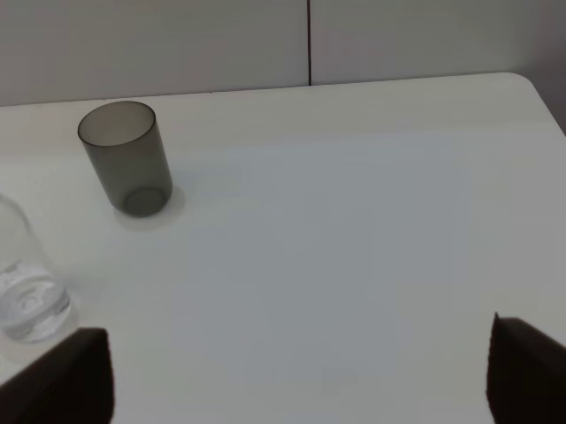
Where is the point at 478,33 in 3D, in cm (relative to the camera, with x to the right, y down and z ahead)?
(22.2, -20.6, 62.2)

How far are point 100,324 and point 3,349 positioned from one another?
7.3 cm

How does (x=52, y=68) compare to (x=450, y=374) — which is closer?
(x=450, y=374)

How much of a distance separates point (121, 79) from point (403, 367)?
1.506 feet

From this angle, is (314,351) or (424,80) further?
(424,80)

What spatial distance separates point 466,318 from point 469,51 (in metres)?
0.355

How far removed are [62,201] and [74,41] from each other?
19.3cm

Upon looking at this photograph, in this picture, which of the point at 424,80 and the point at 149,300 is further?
the point at 424,80

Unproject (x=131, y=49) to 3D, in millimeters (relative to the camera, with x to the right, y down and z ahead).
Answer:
(-173, -185, 611)

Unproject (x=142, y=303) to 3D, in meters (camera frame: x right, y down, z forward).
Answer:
(-0.117, 0.074, 0.445)

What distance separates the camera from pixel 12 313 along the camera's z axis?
419 mm

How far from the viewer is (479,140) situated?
575mm

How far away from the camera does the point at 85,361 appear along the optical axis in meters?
0.098

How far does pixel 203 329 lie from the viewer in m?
0.426

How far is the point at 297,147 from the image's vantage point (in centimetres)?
57.7

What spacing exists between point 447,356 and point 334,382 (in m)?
0.088

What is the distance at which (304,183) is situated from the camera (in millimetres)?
537

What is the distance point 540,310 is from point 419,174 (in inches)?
6.86

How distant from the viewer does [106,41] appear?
603mm

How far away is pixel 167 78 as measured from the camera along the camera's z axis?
0.642 meters

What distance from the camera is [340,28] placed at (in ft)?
1.990
